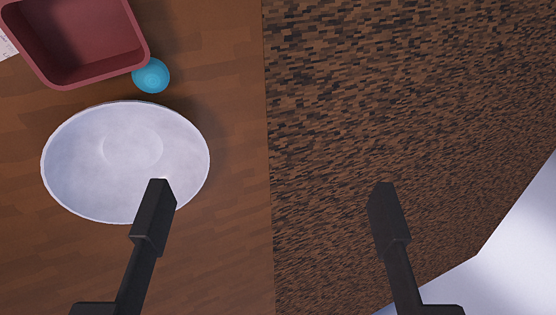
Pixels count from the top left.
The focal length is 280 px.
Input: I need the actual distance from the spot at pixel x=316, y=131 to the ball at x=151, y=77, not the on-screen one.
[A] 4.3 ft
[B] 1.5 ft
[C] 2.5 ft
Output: [A] 4.3 ft
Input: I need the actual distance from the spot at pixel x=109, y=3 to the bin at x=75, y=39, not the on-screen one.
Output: 0.2 ft
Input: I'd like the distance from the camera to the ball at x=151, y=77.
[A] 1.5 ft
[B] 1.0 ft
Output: [B] 1.0 ft
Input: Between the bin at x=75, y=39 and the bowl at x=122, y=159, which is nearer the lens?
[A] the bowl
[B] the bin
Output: [B] the bin
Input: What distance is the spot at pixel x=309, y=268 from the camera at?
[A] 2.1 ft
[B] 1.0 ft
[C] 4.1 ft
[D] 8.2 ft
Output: [D] 8.2 ft
